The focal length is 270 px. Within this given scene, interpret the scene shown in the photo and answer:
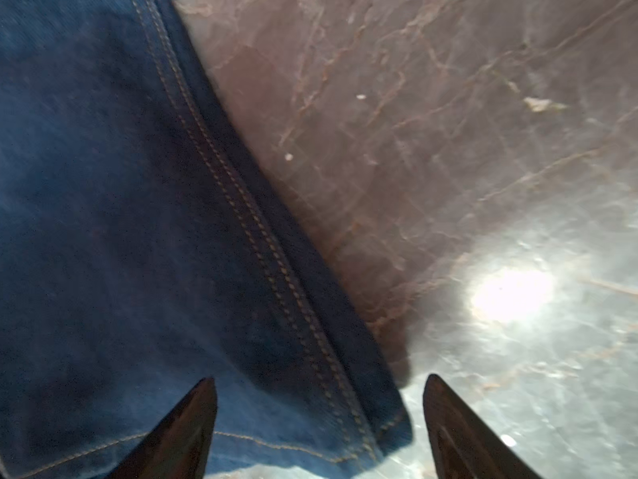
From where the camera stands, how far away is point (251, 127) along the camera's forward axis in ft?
0.41

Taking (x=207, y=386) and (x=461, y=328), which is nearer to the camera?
(x=207, y=386)

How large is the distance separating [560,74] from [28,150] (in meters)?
0.23

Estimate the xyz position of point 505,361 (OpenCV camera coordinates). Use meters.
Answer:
(0.076, 0.047, 0.110)

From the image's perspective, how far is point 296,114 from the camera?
0.389 ft

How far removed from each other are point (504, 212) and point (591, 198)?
0.088ft

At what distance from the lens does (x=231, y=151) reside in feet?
0.41

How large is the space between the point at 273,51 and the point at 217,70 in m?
0.03

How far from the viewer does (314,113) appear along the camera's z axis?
116 millimetres

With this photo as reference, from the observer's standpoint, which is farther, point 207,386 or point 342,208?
point 342,208

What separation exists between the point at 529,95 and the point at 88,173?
0.615ft

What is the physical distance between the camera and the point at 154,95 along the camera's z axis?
0.394ft

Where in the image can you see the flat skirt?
(105, 248)

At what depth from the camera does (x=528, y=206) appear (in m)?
0.10

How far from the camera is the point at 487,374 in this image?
11.3 centimetres

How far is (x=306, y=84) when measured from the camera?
115 millimetres

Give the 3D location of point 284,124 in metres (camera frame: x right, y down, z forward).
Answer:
(-0.015, -0.048, 0.121)

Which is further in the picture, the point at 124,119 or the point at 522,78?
the point at 124,119
